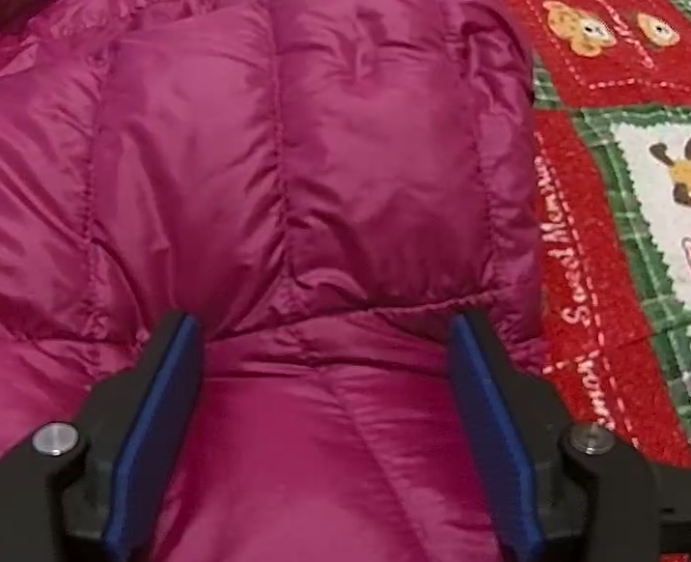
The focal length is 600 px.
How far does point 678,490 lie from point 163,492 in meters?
0.076

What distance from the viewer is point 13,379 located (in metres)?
0.111

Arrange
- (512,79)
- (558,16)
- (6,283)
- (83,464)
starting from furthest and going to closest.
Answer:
(558,16) → (512,79) → (6,283) → (83,464)

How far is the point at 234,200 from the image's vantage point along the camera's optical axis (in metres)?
0.130

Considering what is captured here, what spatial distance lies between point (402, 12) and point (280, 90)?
41 mm

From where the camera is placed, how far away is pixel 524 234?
0.417 feet

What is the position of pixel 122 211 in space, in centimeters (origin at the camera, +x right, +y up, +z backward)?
(-5.2, 1.5, -13.0)

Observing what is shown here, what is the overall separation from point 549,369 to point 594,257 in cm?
3.7

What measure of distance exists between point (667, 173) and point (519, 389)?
0.116m

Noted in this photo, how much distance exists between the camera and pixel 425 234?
0.410 feet

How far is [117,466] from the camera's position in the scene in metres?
0.073

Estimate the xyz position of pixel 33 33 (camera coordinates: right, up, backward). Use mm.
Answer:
(-123, 93, -194)

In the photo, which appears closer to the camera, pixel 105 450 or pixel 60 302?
pixel 105 450

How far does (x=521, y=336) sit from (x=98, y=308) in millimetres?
93

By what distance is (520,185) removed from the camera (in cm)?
12.9

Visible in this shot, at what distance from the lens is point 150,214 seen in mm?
130

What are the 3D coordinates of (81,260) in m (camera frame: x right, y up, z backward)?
(-0.060, 0.003, -0.126)

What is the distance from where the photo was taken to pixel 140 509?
0.074 m

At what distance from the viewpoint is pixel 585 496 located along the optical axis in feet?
0.236

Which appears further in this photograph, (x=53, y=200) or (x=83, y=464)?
(x=53, y=200)

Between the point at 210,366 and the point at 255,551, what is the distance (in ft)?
0.139

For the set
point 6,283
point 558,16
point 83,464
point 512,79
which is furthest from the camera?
point 558,16
